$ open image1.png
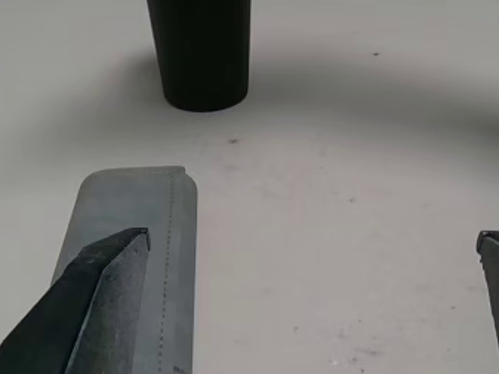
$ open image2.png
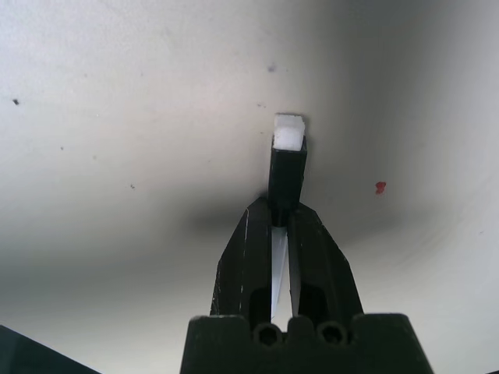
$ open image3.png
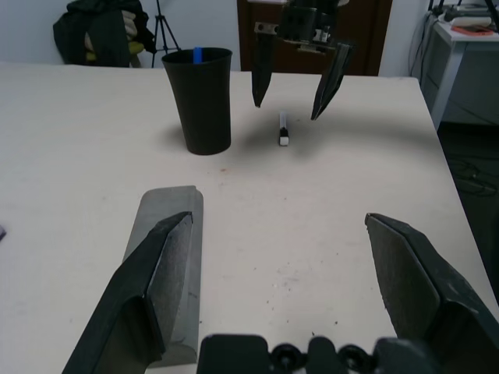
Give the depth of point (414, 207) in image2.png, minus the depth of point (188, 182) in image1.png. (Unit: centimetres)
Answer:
-16.6 centimeters.
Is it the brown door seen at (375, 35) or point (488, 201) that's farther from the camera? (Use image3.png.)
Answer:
The brown door seen at (375, 35).
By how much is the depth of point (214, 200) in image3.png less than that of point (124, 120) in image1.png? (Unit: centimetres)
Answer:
7.0 centimeters.
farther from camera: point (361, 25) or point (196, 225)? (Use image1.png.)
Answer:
Point (361, 25).
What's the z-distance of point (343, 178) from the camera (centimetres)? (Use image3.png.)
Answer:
Roughly 33.8 centimeters.
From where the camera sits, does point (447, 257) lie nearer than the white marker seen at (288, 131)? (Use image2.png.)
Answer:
No.
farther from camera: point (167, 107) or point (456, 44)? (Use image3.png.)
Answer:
Point (456, 44).
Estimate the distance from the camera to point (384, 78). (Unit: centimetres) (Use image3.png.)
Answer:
Roughly 61.4 centimeters.
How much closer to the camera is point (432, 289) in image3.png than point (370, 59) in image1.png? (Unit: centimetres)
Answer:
38.6 centimeters.
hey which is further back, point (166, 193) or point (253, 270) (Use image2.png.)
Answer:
Point (166, 193).
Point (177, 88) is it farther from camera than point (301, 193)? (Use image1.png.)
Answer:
Yes.
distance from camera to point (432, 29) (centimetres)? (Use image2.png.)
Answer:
Roughly 8.6 centimeters.
